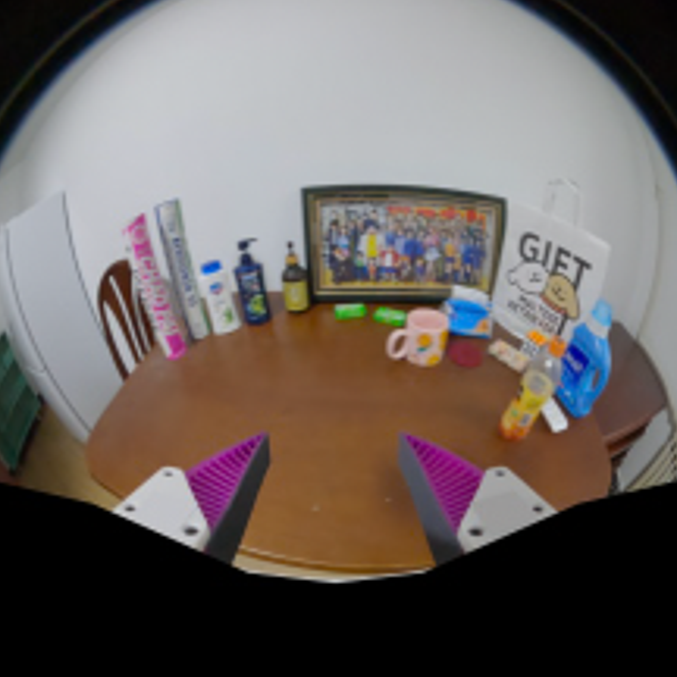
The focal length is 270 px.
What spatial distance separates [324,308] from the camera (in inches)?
32.22

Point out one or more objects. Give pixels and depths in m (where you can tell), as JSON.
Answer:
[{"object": "round worktop", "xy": [299, 409], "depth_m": 0.513}, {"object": "upright bottle", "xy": [587, 371]}]

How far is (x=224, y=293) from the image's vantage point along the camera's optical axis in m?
0.68

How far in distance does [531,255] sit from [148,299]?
3.160 ft

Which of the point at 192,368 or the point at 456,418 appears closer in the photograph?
the point at 456,418

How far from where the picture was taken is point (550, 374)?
31.4 cm

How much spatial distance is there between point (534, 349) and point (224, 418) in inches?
28.83

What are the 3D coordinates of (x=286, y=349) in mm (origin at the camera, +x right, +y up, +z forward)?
(-127, -27, 667)

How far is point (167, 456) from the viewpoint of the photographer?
410 mm

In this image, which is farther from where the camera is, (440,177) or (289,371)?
(440,177)

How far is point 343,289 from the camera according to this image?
829mm

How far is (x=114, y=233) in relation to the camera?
849 mm

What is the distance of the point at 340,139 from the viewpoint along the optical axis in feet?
2.12

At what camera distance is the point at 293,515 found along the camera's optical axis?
1.111 feet

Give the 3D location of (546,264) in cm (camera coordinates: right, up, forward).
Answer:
(51.9, 18.0, 51.2)

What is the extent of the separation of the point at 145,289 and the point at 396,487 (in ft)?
2.20

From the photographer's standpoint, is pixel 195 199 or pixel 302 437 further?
pixel 195 199

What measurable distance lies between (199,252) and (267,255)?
0.28m
